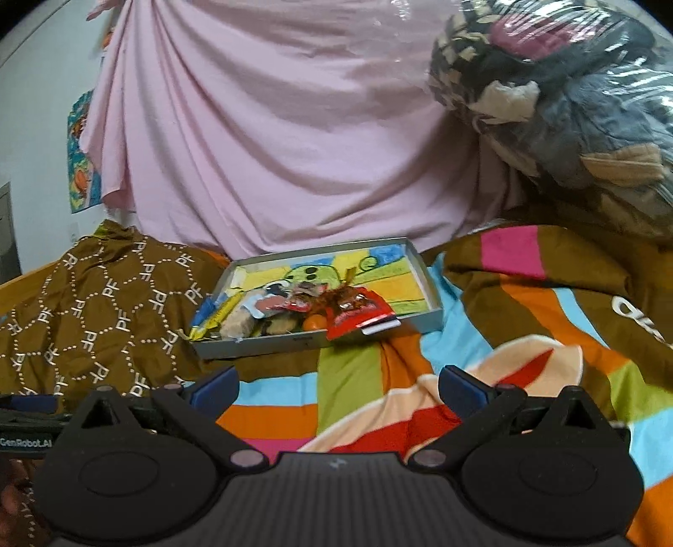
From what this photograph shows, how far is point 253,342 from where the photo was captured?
387mm

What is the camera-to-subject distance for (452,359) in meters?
0.35

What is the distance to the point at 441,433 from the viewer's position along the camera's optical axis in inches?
10.67

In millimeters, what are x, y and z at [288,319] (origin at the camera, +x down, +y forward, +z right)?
(38, 425, -71)

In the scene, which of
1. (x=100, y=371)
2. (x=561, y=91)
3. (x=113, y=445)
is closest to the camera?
(x=113, y=445)

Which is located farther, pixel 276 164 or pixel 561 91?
pixel 276 164

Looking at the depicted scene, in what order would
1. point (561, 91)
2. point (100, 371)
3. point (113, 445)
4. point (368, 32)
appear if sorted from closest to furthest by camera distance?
point (113, 445) → point (561, 91) → point (100, 371) → point (368, 32)

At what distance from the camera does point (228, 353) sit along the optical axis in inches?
15.93

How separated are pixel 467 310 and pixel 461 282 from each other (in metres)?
0.04

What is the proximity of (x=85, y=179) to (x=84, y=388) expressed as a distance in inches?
26.78

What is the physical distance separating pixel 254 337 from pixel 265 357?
0.04m

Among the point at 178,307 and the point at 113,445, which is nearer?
the point at 113,445

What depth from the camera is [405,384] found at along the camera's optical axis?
13.34 inches

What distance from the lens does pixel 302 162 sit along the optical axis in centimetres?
56.6

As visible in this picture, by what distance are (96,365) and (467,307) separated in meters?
0.53

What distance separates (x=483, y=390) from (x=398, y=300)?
372mm

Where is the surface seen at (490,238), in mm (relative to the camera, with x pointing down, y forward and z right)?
(-76, 406, 215)

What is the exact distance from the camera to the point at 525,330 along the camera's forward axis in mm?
300

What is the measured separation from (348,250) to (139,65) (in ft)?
2.25

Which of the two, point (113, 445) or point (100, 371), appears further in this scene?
point (100, 371)

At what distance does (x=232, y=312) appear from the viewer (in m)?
0.42

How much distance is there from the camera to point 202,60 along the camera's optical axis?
1.639ft

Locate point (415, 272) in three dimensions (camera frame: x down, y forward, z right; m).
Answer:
(-0.033, 0.518, 0.128)
